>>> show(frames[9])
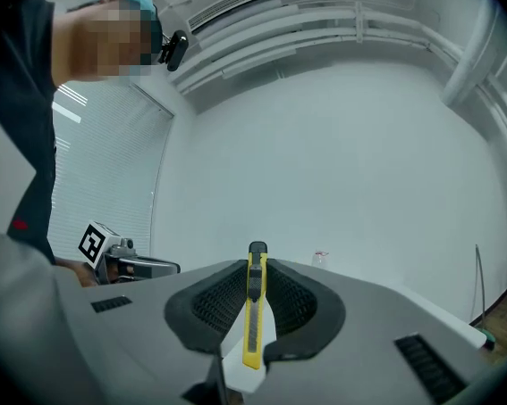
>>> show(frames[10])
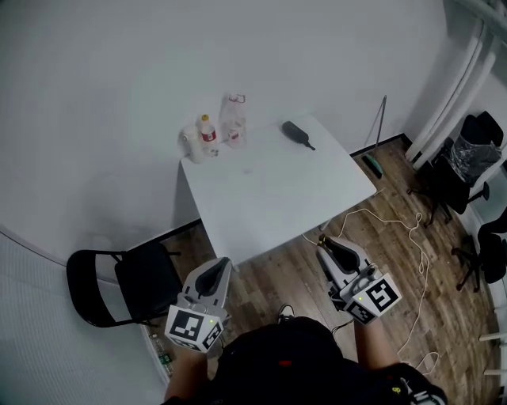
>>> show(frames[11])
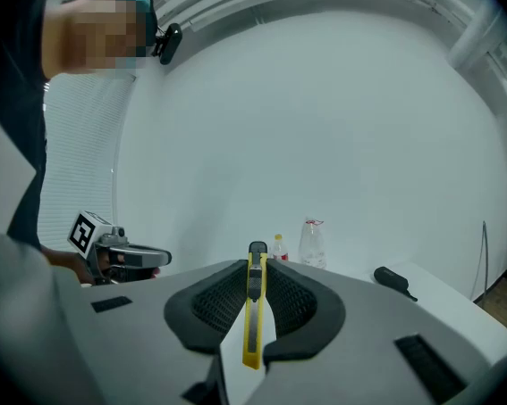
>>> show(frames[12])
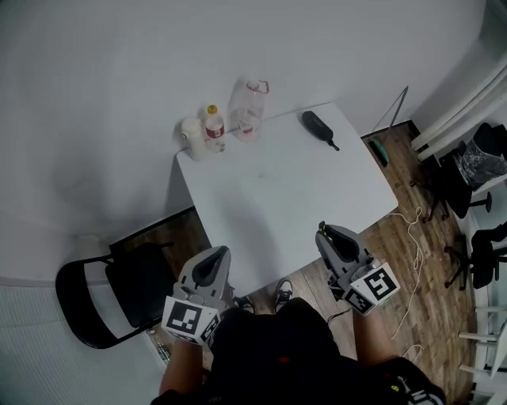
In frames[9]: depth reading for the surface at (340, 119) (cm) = 80
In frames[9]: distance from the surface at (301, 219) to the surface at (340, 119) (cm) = 83
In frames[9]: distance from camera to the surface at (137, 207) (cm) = 83
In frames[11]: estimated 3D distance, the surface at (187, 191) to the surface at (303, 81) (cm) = 93
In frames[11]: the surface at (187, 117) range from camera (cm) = 81
